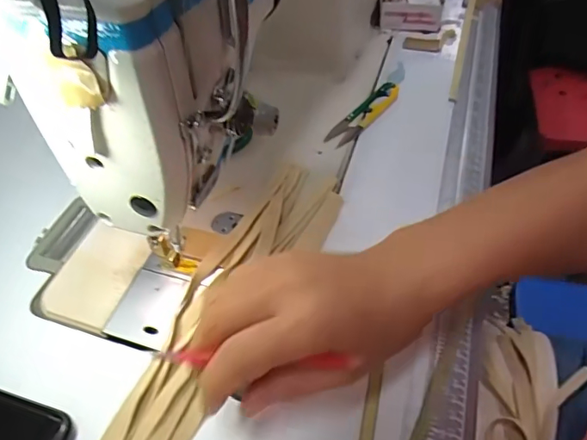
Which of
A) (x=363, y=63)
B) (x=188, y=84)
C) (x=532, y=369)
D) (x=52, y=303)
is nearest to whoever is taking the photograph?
(x=188, y=84)

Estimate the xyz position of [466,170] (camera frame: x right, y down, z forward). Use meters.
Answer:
(0.147, -0.043, 0.447)

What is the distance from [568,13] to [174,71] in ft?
3.945

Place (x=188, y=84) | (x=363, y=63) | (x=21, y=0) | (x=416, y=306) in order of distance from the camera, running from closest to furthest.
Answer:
1. (x=21, y=0)
2. (x=188, y=84)
3. (x=416, y=306)
4. (x=363, y=63)

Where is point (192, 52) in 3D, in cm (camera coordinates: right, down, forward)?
(-5.0, -8.2, 24.4)

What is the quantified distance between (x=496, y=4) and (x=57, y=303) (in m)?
0.612

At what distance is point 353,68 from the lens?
0.555 meters

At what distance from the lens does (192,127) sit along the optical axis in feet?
0.835

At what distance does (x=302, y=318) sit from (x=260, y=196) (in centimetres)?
18.3

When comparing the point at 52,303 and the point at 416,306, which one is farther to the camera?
the point at 52,303

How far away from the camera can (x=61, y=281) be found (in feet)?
1.204

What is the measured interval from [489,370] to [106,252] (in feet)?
1.106

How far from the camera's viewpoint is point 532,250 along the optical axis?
321 mm

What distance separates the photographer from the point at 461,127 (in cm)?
47.4

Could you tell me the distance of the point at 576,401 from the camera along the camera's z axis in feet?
1.437

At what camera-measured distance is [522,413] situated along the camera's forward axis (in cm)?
43.4

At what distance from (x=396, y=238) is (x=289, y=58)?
0.278 meters

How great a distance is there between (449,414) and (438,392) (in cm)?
1.3

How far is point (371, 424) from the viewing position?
0.294m

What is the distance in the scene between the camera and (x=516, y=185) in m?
0.337

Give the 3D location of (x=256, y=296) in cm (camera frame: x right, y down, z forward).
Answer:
(-1.9, 3.8, 25.9)

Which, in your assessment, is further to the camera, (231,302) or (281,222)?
(281,222)

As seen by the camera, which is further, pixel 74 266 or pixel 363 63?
pixel 363 63
